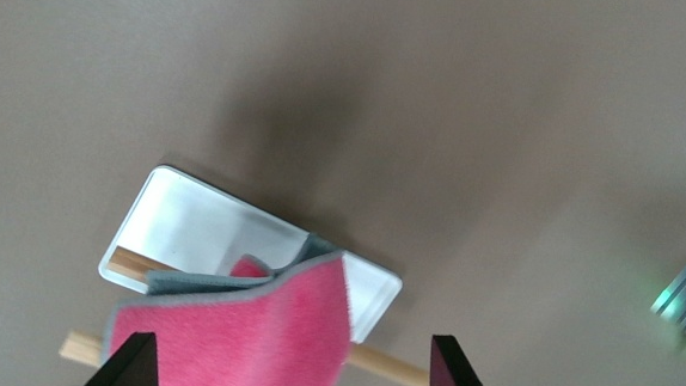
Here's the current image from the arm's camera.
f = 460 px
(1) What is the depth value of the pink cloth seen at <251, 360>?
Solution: Depth: 263 millimetres.
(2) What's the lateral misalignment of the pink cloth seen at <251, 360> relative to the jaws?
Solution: 32 millimetres left, more or less.
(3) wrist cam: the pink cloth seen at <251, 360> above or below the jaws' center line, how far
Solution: 55 millimetres down.
